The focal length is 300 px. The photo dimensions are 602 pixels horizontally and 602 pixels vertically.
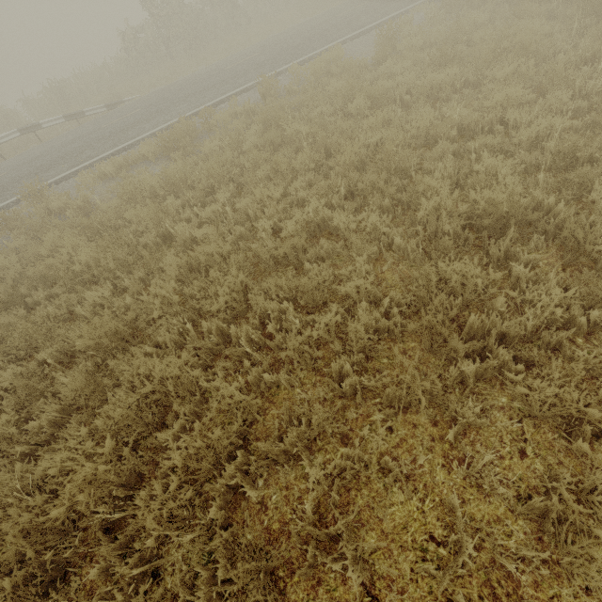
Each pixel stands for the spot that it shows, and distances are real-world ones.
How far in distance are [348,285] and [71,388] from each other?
366 cm

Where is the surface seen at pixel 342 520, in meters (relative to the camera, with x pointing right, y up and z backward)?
(0.30, -1.57, -2.15)

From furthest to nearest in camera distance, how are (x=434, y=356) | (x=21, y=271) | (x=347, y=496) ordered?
(x=21, y=271) > (x=434, y=356) > (x=347, y=496)

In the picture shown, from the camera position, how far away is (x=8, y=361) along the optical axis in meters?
4.65

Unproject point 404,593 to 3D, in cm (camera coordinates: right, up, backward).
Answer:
(72, -203, -210)

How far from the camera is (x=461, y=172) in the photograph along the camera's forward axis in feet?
14.2

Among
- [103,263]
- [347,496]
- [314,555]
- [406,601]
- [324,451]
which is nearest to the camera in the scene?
[406,601]

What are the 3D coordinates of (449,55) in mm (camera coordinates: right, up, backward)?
(3382, 5615, -6871)

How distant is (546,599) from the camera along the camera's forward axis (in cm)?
191

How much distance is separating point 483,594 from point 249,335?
2.88 m

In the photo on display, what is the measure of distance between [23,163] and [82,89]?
10449 mm

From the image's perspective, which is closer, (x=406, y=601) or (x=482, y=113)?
(x=406, y=601)

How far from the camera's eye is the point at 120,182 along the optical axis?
7746 millimetres

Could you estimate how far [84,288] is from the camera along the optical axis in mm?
5223

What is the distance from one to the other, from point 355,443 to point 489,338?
1569 mm

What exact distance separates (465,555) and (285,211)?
4746 millimetres

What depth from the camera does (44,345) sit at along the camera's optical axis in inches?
178

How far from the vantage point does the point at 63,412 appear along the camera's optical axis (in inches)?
149

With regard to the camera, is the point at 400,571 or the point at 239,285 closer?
the point at 400,571

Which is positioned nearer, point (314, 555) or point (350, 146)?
point (314, 555)

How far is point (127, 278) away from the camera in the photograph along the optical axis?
5102 millimetres

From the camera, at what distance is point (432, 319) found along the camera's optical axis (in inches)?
109

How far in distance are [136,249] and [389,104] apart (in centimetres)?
610
